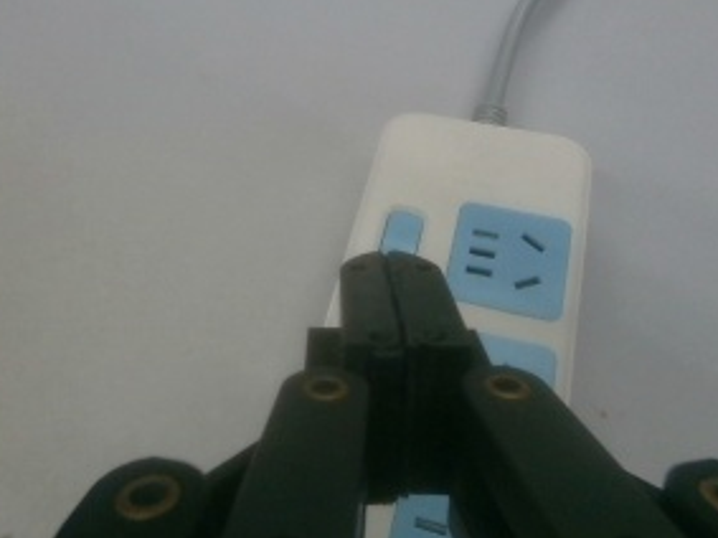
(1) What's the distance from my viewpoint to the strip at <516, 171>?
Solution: 18.3 cm
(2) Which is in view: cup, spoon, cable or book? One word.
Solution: Cable
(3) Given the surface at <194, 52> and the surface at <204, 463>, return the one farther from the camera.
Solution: The surface at <194, 52>
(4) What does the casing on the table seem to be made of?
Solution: It seems to be made of plastic.
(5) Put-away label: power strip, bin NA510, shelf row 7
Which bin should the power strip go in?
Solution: Bin NA510
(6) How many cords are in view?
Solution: There is one cord in view.
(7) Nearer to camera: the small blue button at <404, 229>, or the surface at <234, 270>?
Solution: The small blue button at <404, 229>
